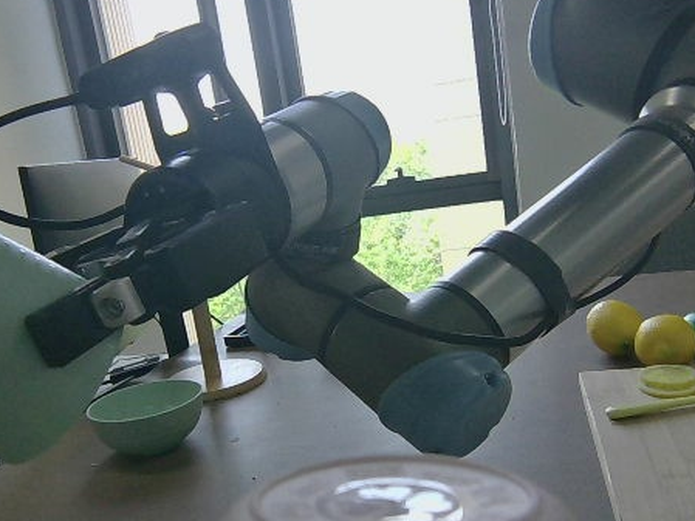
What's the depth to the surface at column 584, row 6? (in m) ~0.566 m.
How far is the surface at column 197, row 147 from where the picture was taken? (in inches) ~13.9 in.
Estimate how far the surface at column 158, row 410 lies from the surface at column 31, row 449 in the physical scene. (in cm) ~65.9 cm.
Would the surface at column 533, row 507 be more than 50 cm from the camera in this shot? No.
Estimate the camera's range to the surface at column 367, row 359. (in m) ~0.406 m.
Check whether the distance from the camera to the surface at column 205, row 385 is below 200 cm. Yes.
